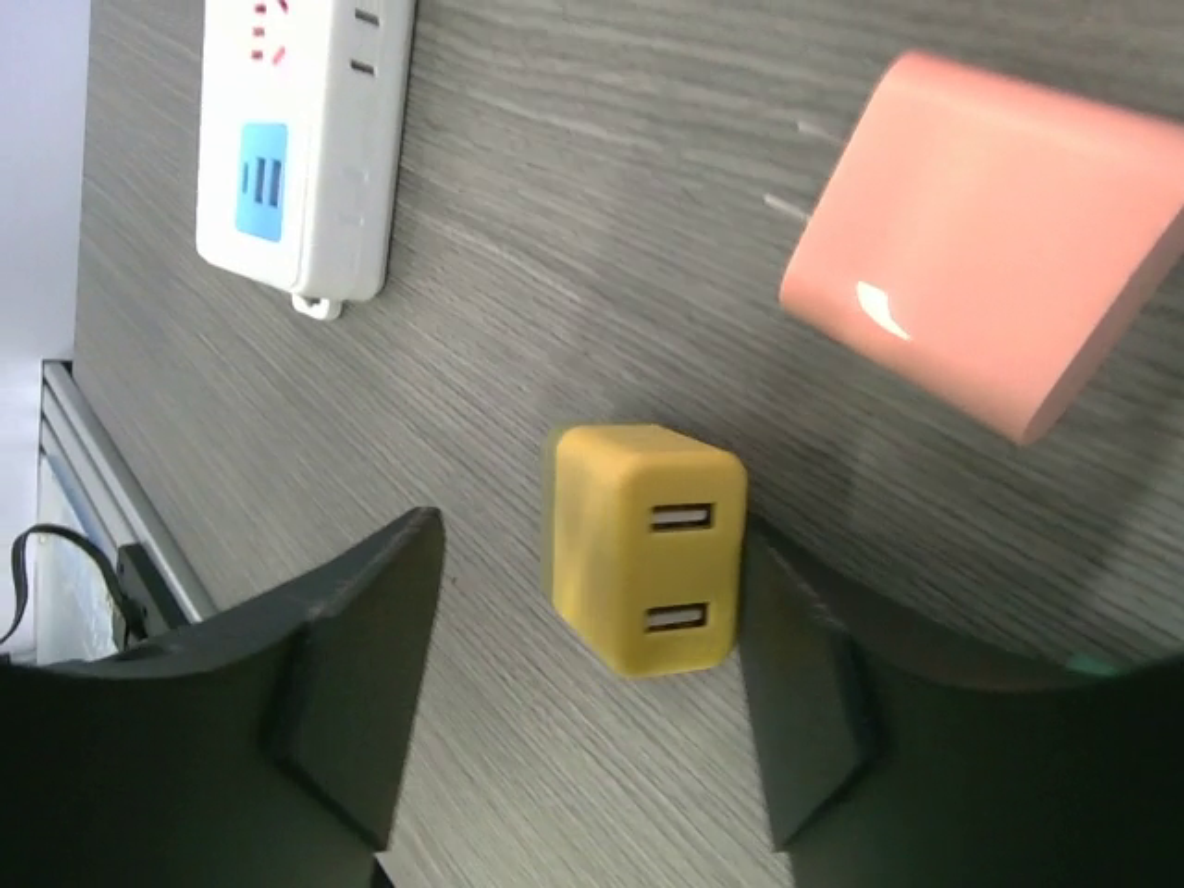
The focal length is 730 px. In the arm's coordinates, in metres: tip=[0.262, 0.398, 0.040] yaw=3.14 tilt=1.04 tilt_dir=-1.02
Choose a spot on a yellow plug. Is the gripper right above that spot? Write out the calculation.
Yellow plug: pixel (648, 507)
Spot straight below the gripper: (581, 530)
Gap right in the picture ≈ 0.025 m
Gap up in the picture ≈ 0.008 m
Picture right, in the arm's axes = (cos(yaw), sin(yaw)) = (cos(3.14), sin(3.14)) = (-1.000, 0.002)
Picture up, in the arm's axes = (-sin(yaw), cos(yaw)) = (-0.002, -1.000)
Move = gap right · picture right + gap up · picture up = 0.025 · (-1.000, 0.002) + 0.008 · (-0.002, -1.000) = (-0.025, -0.008) m
Target = tip + move = (0.262, 0.398) + (-0.025, -0.008) = (0.237, 0.390) m
Distance to move = √((-0.025)² + (-0.008)²) = 0.026 m
Lined up (within 0.02 m)? 0.026 ≥ 0.02, so no
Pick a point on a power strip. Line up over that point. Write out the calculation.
Power strip: pixel (302, 74)
Spot straight below the gripper: (581, 530)
Gap right in the picture ≈ -0.095 m
Gap up in the picture ≈ 0.117 m
Picture right, in the arm's axes = (cos(yaw), sin(yaw)) = (cos(3.14), sin(3.14)) = (-1.000, 0.002)
Picture up, in the arm's axes = (-sin(yaw), cos(yaw)) = (-0.002, -1.000)
Move = gap right · picture right + gap up · picture up = -0.095 · (-1.000, 0.002) + 0.117 · (-0.002, -1.000) = (0.095, -0.117) m
Target = tip + move = (0.262, 0.398) + (0.095, -0.117) = (0.357, 0.281) m
Distance to move = √(0.095² + (-0.117)²) = 0.151 m
Already lined up (within 0.02 m)? 0.151 ≥ 0.02, so no
